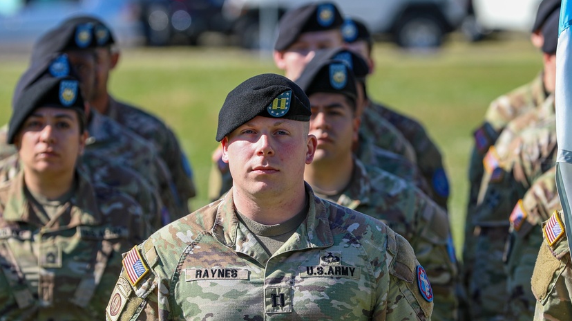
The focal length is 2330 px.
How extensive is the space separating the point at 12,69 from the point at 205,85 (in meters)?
4.01

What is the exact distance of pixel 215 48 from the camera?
5056 cm

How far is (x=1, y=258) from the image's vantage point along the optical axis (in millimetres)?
11317

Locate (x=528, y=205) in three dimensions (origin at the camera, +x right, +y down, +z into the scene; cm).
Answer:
(122, 23, 1178)

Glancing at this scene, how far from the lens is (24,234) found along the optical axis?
1143 cm

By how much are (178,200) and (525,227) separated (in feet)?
14.8

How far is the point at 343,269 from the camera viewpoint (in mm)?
8390

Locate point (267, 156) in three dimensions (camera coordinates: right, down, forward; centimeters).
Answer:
(-6, -2, 823)

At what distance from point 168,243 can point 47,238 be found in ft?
10.0

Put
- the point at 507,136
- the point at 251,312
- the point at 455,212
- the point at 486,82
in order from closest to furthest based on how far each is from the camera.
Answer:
the point at 251,312
the point at 507,136
the point at 455,212
the point at 486,82

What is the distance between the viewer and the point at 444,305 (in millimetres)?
11807

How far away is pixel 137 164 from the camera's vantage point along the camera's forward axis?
14.6 metres

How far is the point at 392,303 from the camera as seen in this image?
8.46 metres

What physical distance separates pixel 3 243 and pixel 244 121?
133 inches

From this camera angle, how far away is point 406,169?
13763 mm

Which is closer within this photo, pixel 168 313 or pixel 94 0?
pixel 168 313

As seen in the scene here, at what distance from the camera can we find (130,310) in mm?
8299

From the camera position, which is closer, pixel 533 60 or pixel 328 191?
pixel 328 191

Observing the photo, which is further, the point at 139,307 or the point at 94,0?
the point at 94,0

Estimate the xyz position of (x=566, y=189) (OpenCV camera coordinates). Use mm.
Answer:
(1075, 110, 8944)

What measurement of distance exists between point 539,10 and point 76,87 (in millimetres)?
4275

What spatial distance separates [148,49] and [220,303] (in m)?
41.3

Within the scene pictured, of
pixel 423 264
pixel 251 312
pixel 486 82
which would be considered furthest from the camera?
pixel 486 82
